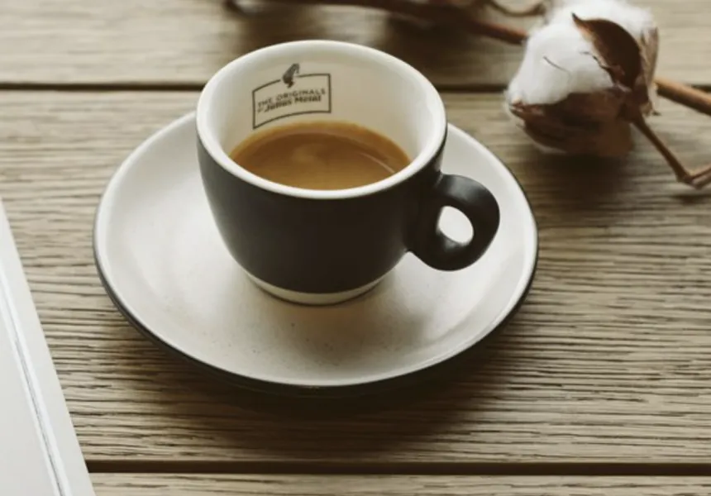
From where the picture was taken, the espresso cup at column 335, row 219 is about fourteen inches away.
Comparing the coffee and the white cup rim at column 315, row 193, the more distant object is the coffee.
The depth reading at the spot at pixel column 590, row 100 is sixteen inches.
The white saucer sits fifteen inches from the camera.
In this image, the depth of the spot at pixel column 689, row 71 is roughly nineteen inches.
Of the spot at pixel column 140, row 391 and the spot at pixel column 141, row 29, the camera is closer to the spot at pixel column 140, row 391.
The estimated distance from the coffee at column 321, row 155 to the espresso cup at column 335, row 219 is two inches.
